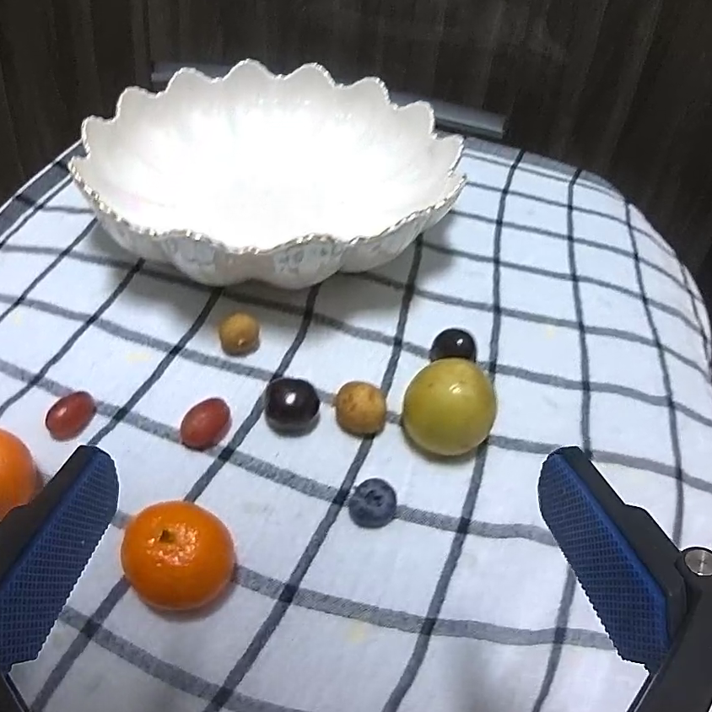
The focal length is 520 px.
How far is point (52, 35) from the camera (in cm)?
78.2
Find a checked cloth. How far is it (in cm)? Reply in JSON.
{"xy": [431, 660], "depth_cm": 17.3}
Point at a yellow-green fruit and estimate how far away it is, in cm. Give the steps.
Location: (450, 398)
Edges: (449, 358), (449, 455)
Apparent span = 455 - 358 = 97 px
Actual span: about 4.7 cm
Depth = focal length * actual span / apparent span = 520 * 4.7 / 97 = 25.2 cm
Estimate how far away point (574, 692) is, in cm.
15.6
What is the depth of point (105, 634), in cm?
16.8
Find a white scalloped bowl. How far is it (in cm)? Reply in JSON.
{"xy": [290, 180], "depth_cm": 42.6}
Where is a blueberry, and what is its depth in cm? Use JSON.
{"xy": [374, 497], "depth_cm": 22.1}
